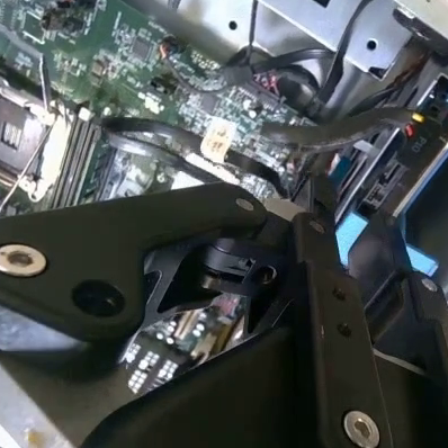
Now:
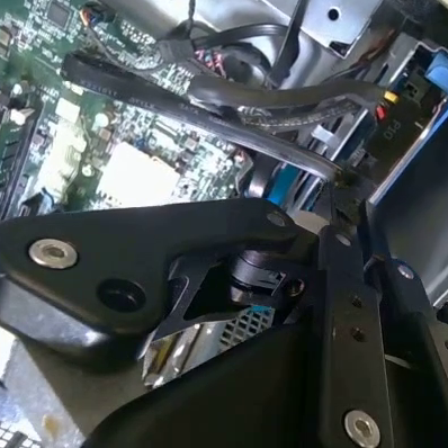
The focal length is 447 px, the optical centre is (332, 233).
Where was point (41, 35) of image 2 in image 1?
[126, 66]
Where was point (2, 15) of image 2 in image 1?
[97, 51]
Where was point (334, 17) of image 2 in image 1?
[373, 47]
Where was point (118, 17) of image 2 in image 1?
[189, 48]
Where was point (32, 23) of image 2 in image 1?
[120, 56]
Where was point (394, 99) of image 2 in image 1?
[421, 119]
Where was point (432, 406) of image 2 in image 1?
on the gripper
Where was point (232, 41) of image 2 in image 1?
[285, 64]
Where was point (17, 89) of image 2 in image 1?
[106, 111]
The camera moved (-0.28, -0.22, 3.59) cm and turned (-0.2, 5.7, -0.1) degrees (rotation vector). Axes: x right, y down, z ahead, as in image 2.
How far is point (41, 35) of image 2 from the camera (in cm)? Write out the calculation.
Match in image 1: (126, 66)
Lens distortion: too large to triangulate
Depth by eye ≈ 27.1 cm
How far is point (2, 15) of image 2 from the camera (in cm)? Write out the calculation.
Match in image 1: (97, 51)
Lens distortion: small
Without the rotation = (97, 51) rotated by (0.2, -5.7, 0.1) degrees = (37, 38)
Shift in x = 37 - 2 = 35 px
Pixels from centre = 37 - 332 = -295 px
Depth = (focal length × move right - pixels from centre × move ahead) / shift = (447 × (-0.28) - (-295) × 3.59) / 35 = (-125.16 - (-1059.05)) / 35 = 933.89 / 35 = 26.7 cm
